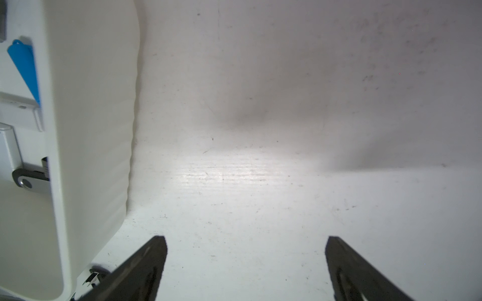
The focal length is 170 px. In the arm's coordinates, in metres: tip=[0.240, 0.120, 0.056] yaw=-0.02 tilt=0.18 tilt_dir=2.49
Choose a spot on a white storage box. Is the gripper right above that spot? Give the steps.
White storage box: pixel (94, 174)
Spot straight below the gripper: (250, 191)
Offset right in the picture ≈ -0.100 m
Offset up in the picture ≈ 0.027 m
Picture right, in the arm's axes = (cos(yaw), sin(yaw)) = (cos(-0.02), sin(-0.02)) = (1.000, -0.020)
Picture up, in the arm's axes = (-sin(yaw), cos(yaw)) = (0.020, 1.000)
Move = offset right × picture right + offset up × picture up = -0.100 × (1.000, -0.020) + 0.027 × (0.020, 1.000) = (-0.099, 0.029) m
Target = tip + move = (0.240, 0.120) + (-0.099, 0.029) = (0.141, 0.149) m
Distance to move = √((-0.099)² + 0.029²) = 0.103 m
Lined up (within 0.02 m)? 0.103 ≥ 0.02, so no
